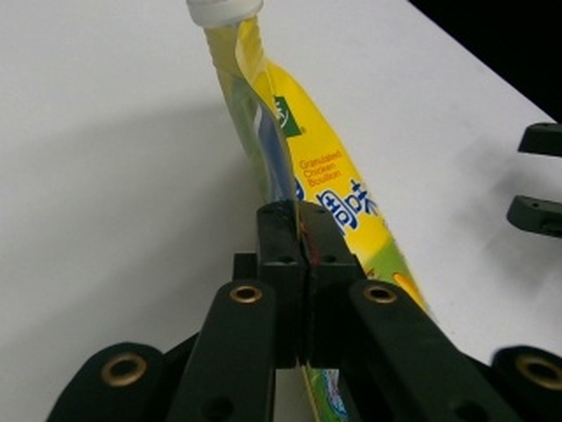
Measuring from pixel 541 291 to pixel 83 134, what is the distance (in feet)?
0.98

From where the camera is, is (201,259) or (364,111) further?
(364,111)

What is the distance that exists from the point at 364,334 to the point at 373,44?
32.4 centimetres

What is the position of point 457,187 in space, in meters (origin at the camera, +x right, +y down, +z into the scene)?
(0.126, -0.017, 0.282)

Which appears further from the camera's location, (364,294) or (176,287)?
(176,287)

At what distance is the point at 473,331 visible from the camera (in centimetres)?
22.5

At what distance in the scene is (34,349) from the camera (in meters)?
0.14

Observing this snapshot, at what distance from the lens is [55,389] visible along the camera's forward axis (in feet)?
0.46

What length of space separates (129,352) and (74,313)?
4.58 inches

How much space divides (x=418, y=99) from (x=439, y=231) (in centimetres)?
12.3

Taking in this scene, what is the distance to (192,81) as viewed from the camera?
0.24 m

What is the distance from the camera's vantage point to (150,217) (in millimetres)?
187

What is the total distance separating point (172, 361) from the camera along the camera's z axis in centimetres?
6.1

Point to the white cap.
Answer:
(225,9)

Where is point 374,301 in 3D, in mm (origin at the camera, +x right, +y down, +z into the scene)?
(17, 17, 72)

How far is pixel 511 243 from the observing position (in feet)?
0.90

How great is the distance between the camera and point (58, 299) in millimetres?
155

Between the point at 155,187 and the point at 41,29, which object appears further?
the point at 41,29
